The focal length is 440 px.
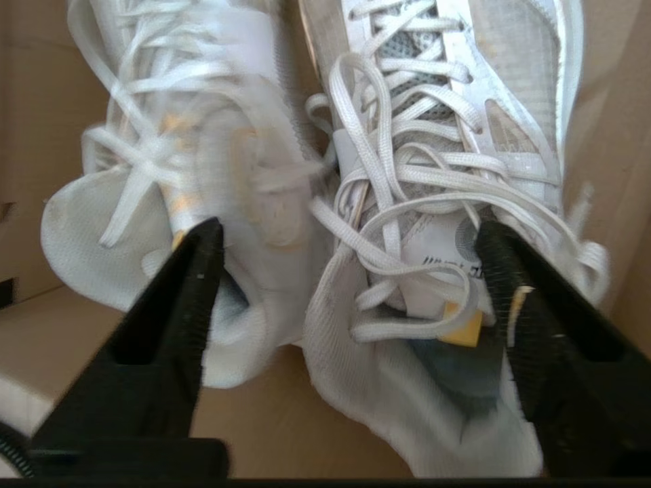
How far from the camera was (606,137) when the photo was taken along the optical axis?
0.216 meters

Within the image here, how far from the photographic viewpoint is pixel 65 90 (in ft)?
0.898

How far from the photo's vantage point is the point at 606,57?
0.680 ft

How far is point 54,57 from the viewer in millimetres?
264

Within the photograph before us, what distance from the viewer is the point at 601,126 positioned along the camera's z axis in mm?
217

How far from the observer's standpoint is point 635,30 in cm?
20.6
